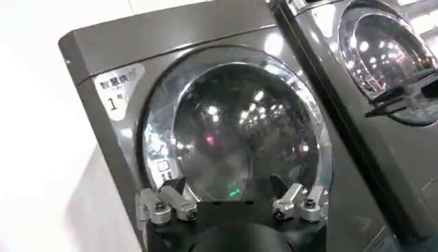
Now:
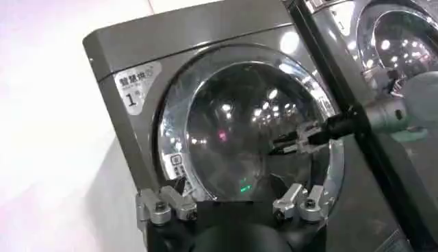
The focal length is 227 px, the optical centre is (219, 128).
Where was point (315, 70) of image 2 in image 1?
[300, 71]
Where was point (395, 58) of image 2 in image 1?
[374, 59]
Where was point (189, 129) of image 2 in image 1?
[175, 133]
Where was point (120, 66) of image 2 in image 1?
[100, 69]
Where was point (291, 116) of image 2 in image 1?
[278, 117]
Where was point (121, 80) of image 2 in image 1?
[102, 83]
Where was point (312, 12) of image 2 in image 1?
[295, 14]
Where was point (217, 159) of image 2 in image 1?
[206, 163]
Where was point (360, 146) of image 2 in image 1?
[346, 145]
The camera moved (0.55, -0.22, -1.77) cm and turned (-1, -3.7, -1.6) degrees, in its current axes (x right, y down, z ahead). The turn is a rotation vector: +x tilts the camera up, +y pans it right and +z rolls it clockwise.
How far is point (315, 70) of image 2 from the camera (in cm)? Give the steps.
Match in image 1: (300, 71)
Lens distortion: small
Without the rotation = (300, 71) rotated by (1, 3.7, 1.6) degrees = (319, 68)
Shift in x = 319 - 315 = 4 px, too small to triangulate
Depth: about 76.4 cm
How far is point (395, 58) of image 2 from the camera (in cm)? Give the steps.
Match in image 1: (374, 59)
Lens distortion: small
Without the rotation = (374, 59) rotated by (1, 3.7, 1.6) degrees = (400, 56)
Shift in x = 400 - 395 = 5 px, too small to triangulate
Depth: about 94.7 cm
